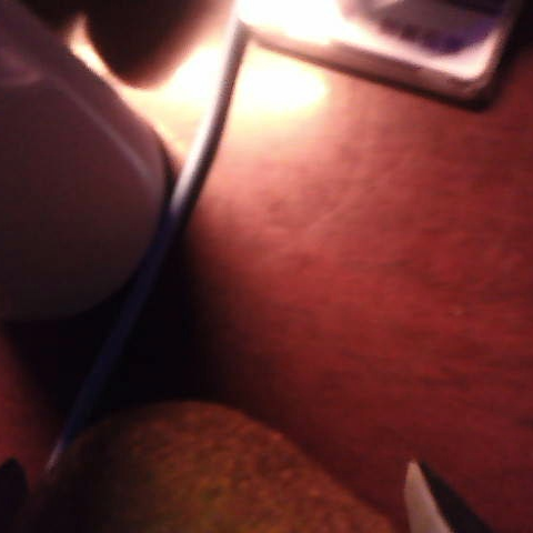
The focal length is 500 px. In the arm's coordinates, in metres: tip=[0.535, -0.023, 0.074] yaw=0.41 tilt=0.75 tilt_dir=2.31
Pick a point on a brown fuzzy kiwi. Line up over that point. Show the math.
Brown fuzzy kiwi: pixel (220, 472)
Where the gripper would land: (234, 459)
Gap right in the image ≈ -0.003 m
Gap up in the image ≈ -0.003 m
Image right, in the arm's axes = (cos(yaw), sin(yaw)) = (cos(0.41), sin(0.41)) = (0.917, 0.399)
Image up, in the arm's axes = (-sin(yaw), cos(yaw)) = (-0.399, 0.917)
Move = gap right × image right + gap up × image up = -0.003 × (0.917, 0.399) + (-0.003) × (-0.399, 0.917) = (-0.002, -0.004) m
Goal = tip + move = (0.535, -0.023) + (-0.002, -0.004) = (0.533, -0.027) m
Distance to move = √((-0.002)² + (-0.004)²) = 0.004 m
Lined up already (within 0.02 m)? 0.004 < 0.02, so yes
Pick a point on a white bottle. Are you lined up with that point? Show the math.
White bottle: pixel (9, 168)
Where the gripper would land: (234, 459)
Gap right in the image ≈ -0.023 m
Gap up in the image ≈ 0.048 m
Image right, in the arm's axes = (cos(yaw), sin(yaw)) = (cos(0.41), sin(0.41)) = (0.917, 0.399)
Image up, in the arm's axes = (-sin(yaw), cos(yaw)) = (-0.399, 0.917)
Move = gap right × image right + gap up × image up = -0.023 × (0.917, 0.399) + 0.048 × (-0.399, 0.917) = (-0.040, 0.035) m
Goal = tip + move = (0.535, -0.023) + (-0.040, 0.035) = (0.495, 0.012) m
Distance to move = √((-0.040)² + 0.035²) = 0.053 m
Lined up (within 0.02 m)? 0.053 ≥ 0.02, so no
